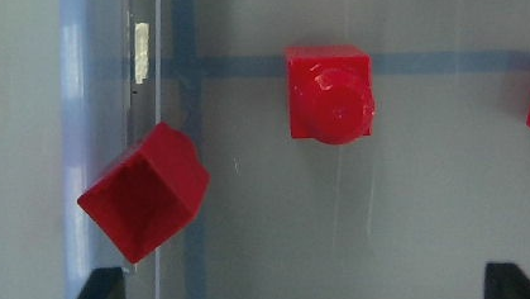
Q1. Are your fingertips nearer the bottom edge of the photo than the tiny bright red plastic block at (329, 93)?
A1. Yes

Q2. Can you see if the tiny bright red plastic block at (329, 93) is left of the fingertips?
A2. No

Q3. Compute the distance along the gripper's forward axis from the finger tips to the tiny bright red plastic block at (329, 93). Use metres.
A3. Approx. 0.053m

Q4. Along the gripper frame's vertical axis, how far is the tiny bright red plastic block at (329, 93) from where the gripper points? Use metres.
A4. 0.043m up

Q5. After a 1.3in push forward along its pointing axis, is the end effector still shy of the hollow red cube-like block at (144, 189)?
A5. Yes

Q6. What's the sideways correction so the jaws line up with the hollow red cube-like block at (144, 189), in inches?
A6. 2.1in left

